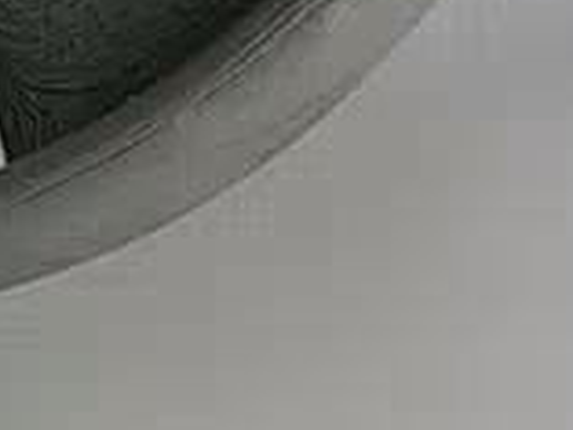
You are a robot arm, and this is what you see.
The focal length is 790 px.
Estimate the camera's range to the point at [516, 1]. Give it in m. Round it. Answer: Looks like 0.37 m.
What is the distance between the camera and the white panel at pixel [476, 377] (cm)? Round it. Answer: Close to 36 cm.
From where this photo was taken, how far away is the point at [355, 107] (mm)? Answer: About 385 mm.
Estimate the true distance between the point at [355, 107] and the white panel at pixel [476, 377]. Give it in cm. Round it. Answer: About 14 cm.
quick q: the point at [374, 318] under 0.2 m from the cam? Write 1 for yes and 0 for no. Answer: 0
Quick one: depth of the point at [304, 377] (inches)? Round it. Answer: I'd say 15 in.
